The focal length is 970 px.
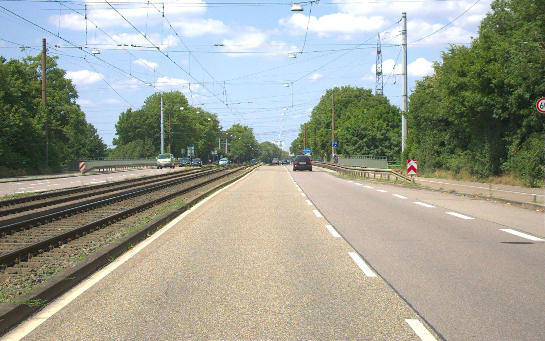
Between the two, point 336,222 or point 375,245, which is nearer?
point 375,245

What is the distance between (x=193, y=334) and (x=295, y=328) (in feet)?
3.04

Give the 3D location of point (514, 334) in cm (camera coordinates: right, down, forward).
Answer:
(212, 145, 847)

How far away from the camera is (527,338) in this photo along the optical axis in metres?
8.20

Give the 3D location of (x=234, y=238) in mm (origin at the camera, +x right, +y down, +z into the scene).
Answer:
(-660, 1296, 17699)

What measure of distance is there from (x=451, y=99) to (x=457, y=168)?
4957mm

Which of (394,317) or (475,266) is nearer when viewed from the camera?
(394,317)

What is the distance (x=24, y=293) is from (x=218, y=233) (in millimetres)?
9339

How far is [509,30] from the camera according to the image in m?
48.2

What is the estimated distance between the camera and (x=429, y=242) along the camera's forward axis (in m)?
17.2

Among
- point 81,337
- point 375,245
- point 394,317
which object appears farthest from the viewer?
point 375,245

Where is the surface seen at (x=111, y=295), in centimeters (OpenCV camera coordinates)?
(-173, 139, 1059)

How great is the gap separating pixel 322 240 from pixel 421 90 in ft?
178

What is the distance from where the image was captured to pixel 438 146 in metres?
62.1

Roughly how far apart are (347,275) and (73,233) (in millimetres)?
8299

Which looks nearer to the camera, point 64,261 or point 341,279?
point 341,279

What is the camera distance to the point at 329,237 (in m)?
18.0

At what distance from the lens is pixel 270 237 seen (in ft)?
59.8

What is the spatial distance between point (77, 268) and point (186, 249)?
3725mm

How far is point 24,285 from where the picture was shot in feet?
34.1

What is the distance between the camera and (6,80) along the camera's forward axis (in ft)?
256

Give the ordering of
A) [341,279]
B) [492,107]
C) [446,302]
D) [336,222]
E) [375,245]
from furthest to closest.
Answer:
[492,107] > [336,222] > [375,245] > [341,279] > [446,302]

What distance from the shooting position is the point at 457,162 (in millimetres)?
59416
